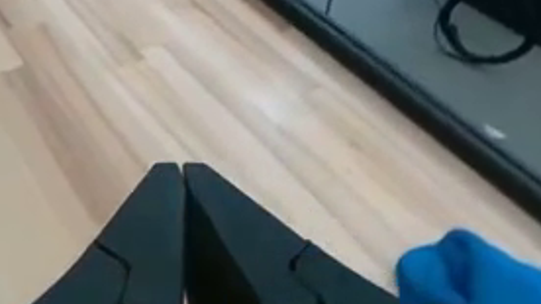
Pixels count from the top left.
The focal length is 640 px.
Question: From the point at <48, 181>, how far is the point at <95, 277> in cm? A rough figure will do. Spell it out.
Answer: thirty-seven centimetres

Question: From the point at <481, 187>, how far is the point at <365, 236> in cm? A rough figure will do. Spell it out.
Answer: twelve centimetres

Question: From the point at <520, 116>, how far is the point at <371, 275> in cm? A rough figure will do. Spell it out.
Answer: one hundred eighty-seven centimetres

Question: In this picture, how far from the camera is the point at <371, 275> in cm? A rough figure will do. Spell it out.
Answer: forty-three centimetres

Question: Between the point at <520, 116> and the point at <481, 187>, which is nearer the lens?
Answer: the point at <481, 187>

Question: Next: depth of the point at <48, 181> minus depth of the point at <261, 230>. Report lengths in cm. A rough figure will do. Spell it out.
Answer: thirty-two centimetres

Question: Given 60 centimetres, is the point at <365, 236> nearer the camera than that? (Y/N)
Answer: Y

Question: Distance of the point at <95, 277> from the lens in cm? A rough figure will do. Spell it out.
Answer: six centimetres

